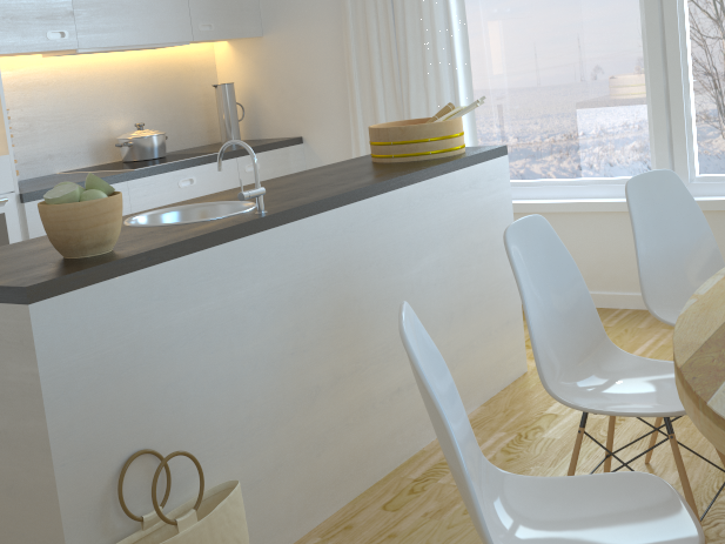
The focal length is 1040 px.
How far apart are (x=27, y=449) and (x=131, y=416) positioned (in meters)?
0.25

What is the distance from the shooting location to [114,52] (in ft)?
17.8

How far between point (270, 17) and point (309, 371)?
336cm

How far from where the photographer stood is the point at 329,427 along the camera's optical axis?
320cm

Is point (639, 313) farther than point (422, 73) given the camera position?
No

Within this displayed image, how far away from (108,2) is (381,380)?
264 centimetres

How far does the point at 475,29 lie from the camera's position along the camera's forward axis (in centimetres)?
536

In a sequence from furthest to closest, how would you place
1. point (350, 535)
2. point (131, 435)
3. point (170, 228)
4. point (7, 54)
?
point (7, 54)
point (350, 535)
point (170, 228)
point (131, 435)

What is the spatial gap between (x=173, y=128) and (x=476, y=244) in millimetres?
2609

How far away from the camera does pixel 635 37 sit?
491 cm

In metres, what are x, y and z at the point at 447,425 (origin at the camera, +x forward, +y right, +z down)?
(1.75, 0.14, 0.25)

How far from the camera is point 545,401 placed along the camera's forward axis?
13.1 ft

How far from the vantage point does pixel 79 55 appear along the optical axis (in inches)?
211

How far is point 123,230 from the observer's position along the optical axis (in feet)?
9.63

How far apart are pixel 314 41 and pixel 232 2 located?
51 cm

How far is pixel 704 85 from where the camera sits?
479 cm

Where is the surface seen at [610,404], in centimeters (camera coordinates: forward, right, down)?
(257, 61, 32)

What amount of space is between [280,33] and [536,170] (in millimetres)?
1717

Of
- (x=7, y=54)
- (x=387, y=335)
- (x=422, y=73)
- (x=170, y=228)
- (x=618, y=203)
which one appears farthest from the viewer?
(x=422, y=73)

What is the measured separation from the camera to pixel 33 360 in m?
2.28

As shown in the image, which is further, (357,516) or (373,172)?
(373,172)

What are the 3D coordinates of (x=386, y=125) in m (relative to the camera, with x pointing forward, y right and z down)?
(4.24, 0.10, -0.60)

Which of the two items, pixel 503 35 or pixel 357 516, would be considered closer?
pixel 357 516
